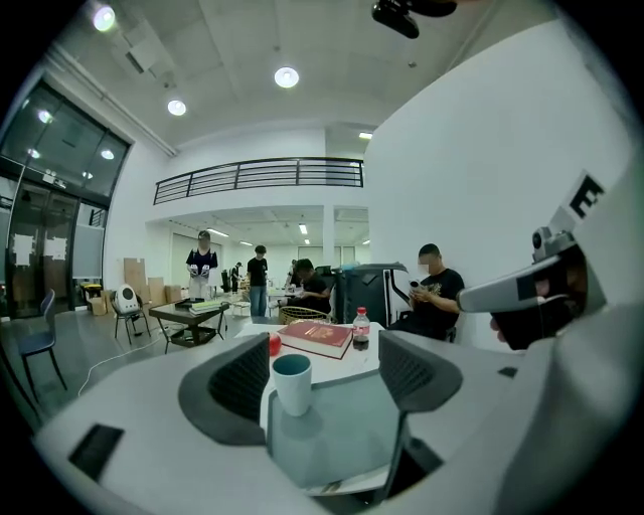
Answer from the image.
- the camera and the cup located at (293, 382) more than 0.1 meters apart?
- Yes
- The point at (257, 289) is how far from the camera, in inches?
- ~122.4 inches
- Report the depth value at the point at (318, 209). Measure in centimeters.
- ~342.8 centimeters
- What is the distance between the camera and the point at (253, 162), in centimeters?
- ~326.8 centimeters
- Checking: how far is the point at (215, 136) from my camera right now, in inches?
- ~128.9 inches
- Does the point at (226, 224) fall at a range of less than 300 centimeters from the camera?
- No
